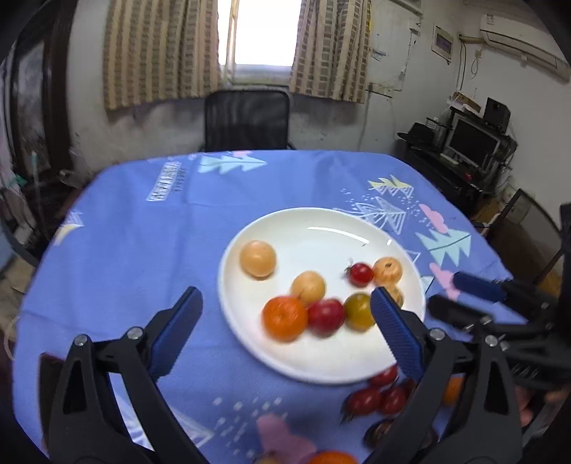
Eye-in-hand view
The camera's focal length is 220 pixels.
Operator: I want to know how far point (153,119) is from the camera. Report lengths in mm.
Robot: ~976 mm
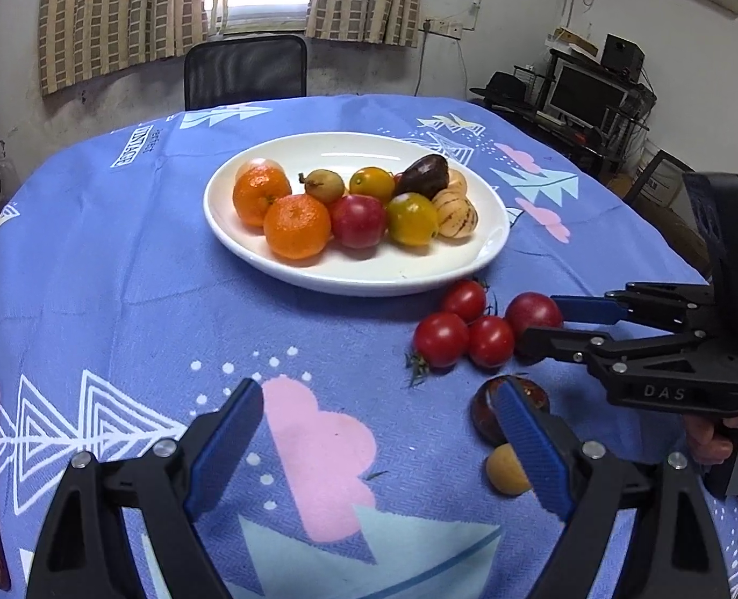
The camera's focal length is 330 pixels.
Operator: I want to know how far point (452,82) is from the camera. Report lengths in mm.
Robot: ~1317 mm
